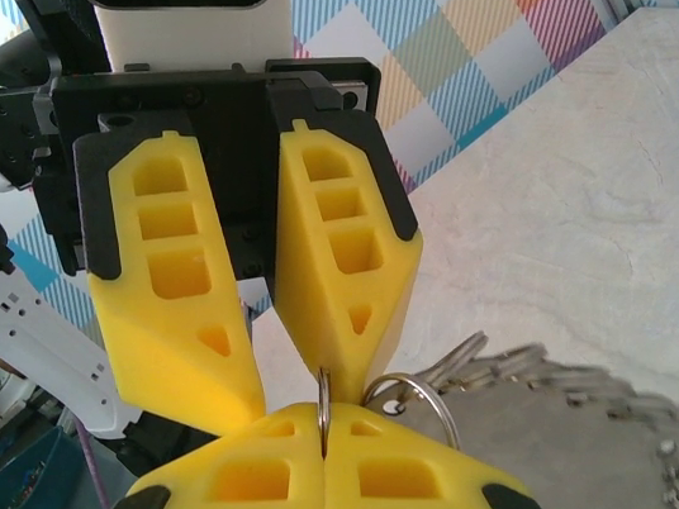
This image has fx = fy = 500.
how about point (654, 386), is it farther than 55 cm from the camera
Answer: no
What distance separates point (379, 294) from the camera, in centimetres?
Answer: 10.1 cm from the camera.
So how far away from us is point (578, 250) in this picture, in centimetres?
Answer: About 46.0 cm.
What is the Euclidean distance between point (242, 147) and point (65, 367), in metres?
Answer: Best guess: 0.410 m.
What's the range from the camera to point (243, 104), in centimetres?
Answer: Approximately 13.1 cm.
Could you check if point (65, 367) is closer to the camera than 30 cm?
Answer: no
